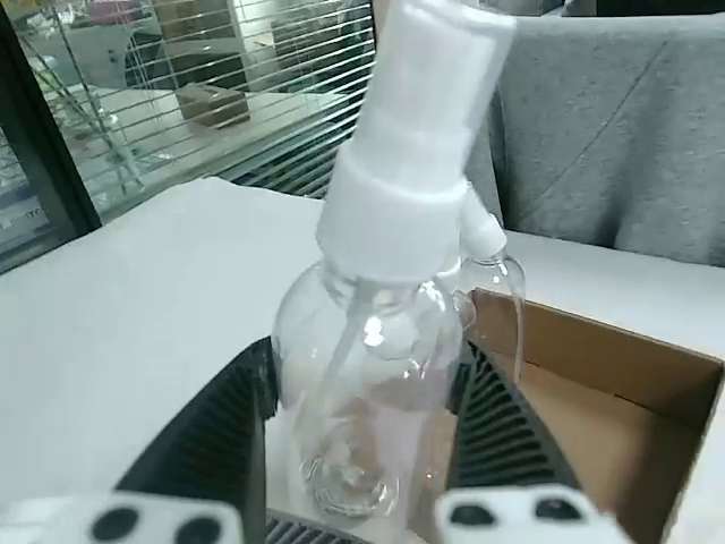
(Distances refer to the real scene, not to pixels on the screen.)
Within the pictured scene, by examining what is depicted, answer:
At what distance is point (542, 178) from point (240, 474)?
0.50 m

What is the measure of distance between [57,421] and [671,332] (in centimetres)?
47.0

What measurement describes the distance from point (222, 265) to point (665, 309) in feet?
1.39

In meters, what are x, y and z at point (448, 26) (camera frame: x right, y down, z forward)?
(0.011, -0.034, 0.072)

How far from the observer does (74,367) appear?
44.4 cm

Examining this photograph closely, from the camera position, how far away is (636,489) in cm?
28.1

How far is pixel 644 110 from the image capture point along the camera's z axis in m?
0.42

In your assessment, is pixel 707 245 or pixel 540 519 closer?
pixel 540 519

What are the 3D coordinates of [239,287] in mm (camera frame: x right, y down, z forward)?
(-135, 15, 518)

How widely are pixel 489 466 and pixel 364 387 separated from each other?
0.04m

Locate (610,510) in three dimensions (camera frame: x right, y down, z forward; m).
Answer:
(0.126, 0.127, 0.273)

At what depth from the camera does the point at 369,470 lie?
0.444ft

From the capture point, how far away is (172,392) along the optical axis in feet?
1.33

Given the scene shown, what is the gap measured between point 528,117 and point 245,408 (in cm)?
47.0

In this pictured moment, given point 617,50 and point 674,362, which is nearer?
point 674,362

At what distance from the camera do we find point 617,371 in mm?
323

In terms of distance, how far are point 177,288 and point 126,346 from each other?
0.09 metres

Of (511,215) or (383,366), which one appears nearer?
(383,366)

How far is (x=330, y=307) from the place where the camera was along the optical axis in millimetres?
110

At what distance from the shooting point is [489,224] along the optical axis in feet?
0.97

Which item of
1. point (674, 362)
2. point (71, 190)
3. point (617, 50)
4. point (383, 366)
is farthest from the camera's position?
point (71, 190)

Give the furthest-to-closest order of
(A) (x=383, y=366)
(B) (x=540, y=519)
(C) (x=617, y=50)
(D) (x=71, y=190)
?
(D) (x=71, y=190) > (C) (x=617, y=50) > (A) (x=383, y=366) > (B) (x=540, y=519)

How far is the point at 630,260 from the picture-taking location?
458mm
